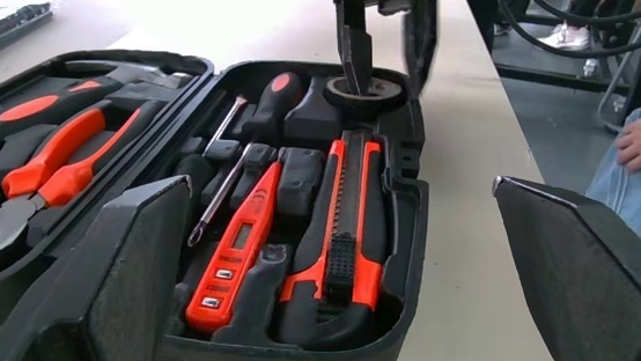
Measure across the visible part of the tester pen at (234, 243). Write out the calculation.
True size ~ 1.8 cm
Opposite edges: (221, 237), (257, 255)
Size in the image = sqrt((257 - 221)**2 + (255 - 237)**2) = 40 px
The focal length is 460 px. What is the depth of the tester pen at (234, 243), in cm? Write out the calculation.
Depth = focal length * true size / size in the image = 460 * 1.8 / 40 = 20.7 cm
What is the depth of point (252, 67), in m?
0.351
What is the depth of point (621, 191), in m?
0.960
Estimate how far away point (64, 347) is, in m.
0.059
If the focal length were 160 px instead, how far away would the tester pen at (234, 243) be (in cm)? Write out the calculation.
Depth = focal length * true size / size in the image = 160 * 1.8 / 40 = 7.2 cm
